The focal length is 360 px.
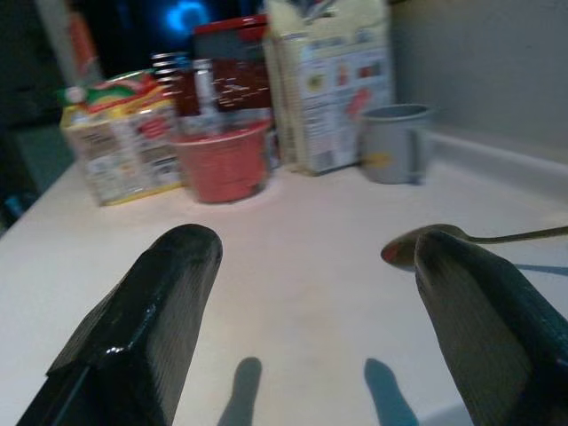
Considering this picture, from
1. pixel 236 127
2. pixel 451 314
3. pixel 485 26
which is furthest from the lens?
pixel 236 127

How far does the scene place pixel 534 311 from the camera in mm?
62

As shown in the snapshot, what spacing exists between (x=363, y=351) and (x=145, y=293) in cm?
17.1

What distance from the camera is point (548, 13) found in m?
0.300

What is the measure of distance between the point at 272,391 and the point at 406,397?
2.69 inches

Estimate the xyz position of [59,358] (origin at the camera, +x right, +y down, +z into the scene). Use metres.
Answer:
(-0.039, 0.025, 0.061)

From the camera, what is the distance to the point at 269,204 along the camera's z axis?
16.88 inches

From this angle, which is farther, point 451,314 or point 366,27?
point 366,27

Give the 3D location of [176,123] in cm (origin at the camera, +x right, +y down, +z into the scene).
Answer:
(-15.5, -12.3, 50.4)

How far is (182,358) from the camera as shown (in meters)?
0.078

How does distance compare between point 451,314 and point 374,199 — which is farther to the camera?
point 374,199

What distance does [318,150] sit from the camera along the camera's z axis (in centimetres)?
47.2

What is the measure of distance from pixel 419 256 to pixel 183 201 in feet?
1.374

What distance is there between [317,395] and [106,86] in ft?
1.795

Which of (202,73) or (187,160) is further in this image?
(202,73)

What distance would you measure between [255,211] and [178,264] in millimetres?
343

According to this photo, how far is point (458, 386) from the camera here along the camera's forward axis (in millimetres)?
82

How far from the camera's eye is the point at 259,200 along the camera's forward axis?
447 mm

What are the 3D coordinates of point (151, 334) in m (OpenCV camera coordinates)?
(-0.023, 0.021, 0.062)

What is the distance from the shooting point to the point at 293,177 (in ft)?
1.650

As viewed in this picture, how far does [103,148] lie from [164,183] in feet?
0.297

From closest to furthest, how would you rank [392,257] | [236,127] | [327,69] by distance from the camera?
[392,257], [327,69], [236,127]

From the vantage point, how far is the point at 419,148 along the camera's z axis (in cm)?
40.2
